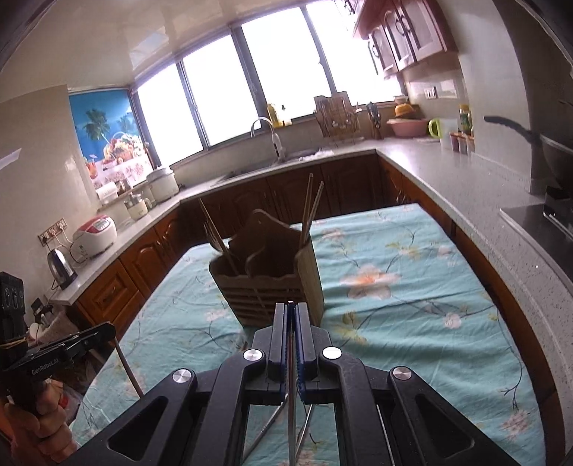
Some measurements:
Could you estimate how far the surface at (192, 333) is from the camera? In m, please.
0.396 metres
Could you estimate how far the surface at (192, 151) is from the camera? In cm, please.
214.5 centimetres
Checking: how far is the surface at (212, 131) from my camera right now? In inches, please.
80.2 inches
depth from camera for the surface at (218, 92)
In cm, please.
184.0 centimetres
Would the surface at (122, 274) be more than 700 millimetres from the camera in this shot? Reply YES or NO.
YES
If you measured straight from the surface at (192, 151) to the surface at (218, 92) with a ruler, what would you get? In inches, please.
26.4 inches
